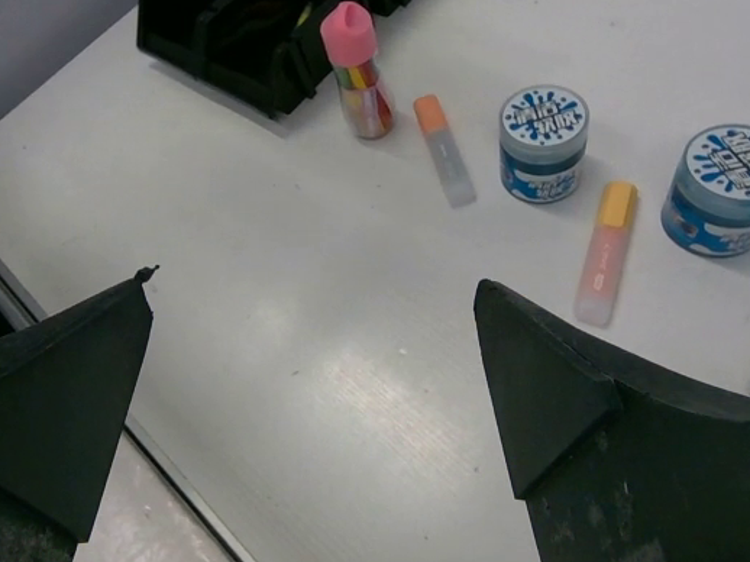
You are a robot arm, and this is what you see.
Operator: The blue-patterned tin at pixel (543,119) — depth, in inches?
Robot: The blue-patterned tin at pixel (543,119) is at a depth of 16.3 in.
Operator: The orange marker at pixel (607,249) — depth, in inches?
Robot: The orange marker at pixel (607,249) is at a depth of 16.1 in.
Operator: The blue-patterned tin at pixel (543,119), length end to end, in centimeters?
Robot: The longest visible dimension of the blue-patterned tin at pixel (543,119) is 9.0 cm.
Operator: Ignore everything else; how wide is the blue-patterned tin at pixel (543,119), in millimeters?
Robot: The true width of the blue-patterned tin at pixel (543,119) is 60 mm.
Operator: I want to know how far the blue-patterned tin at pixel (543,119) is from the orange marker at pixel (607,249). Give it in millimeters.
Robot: The Euclidean distance from the blue-patterned tin at pixel (543,119) to the orange marker at pixel (607,249) measures 105 mm.
